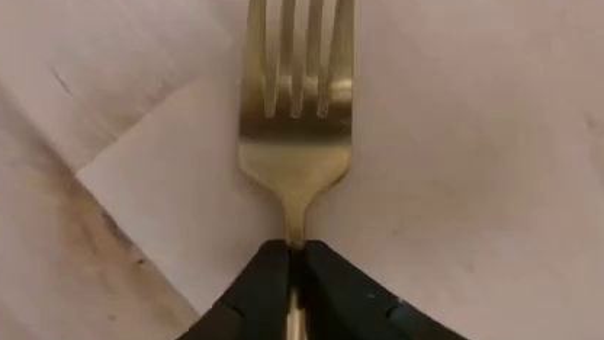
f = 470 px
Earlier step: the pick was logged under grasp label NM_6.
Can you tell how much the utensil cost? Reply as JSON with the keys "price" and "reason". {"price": null, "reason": "A photo can't show what the utensil cost."}
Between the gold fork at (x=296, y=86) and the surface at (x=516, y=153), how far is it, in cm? 4.7 cm.
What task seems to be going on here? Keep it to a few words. Picking up or placing a utensil
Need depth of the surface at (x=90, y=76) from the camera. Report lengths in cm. 9.0 cm.
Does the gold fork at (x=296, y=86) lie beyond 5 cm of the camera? Yep.
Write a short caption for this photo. Gripper at a fork's neck
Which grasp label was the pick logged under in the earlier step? The pick was logged under grasp label NM_6.
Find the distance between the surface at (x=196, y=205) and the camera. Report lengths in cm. 9.8 cm.
